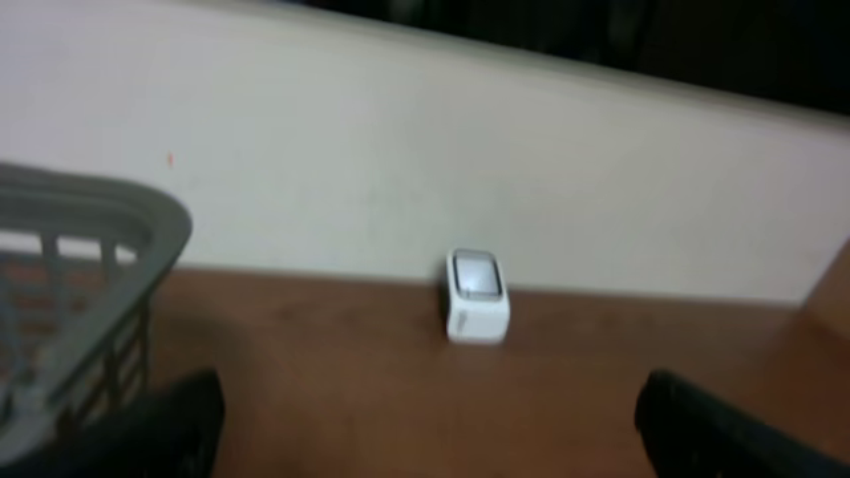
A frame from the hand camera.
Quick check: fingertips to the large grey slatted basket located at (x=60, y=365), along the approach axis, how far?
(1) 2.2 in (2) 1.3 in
1
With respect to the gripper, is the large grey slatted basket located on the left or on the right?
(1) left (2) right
1
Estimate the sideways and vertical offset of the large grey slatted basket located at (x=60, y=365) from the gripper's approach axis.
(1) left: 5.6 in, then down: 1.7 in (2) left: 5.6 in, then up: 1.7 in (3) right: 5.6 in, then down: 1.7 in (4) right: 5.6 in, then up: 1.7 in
1
